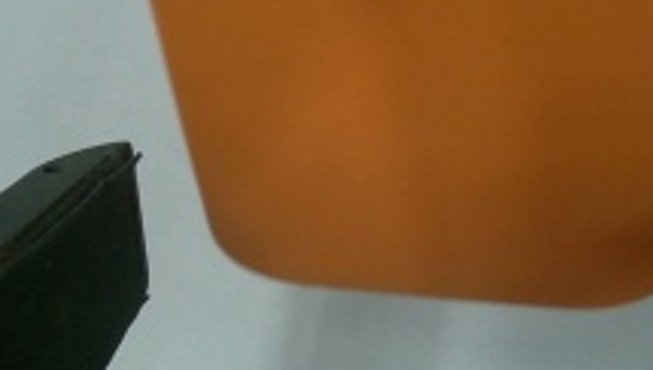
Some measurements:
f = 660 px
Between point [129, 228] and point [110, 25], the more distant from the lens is point [110, 25].
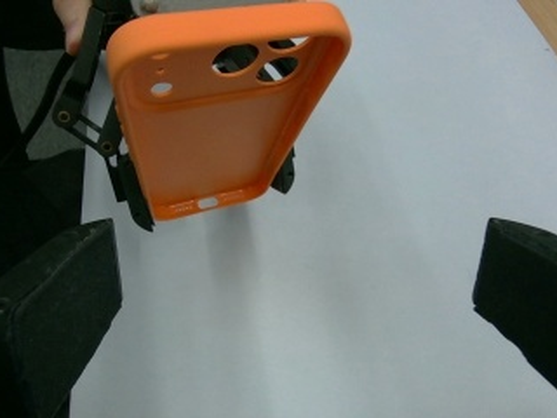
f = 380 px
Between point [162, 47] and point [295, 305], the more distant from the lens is point [295, 305].
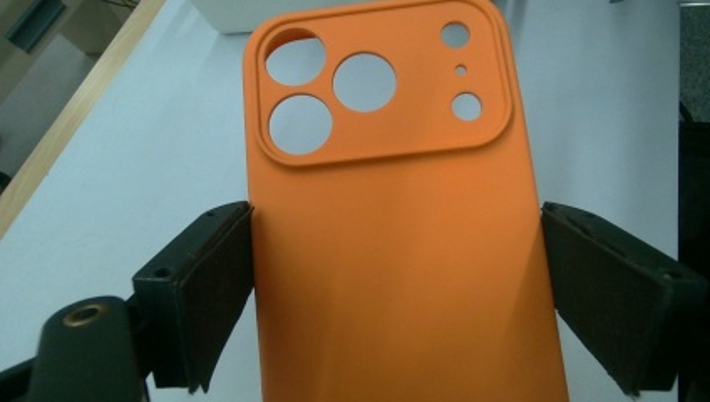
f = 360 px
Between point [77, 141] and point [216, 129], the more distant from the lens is point [77, 141].
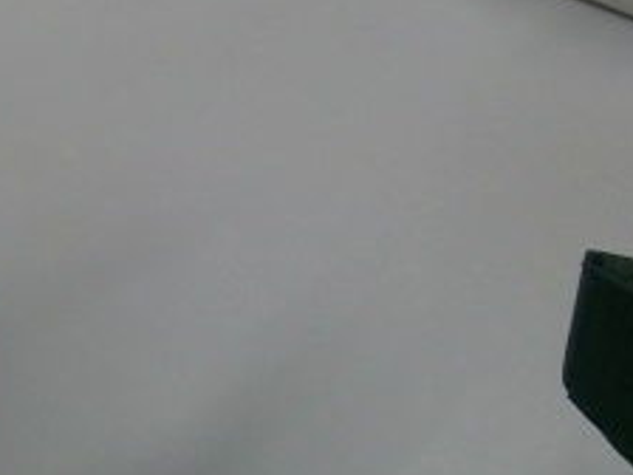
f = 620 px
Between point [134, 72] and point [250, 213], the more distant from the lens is point [134, 72].
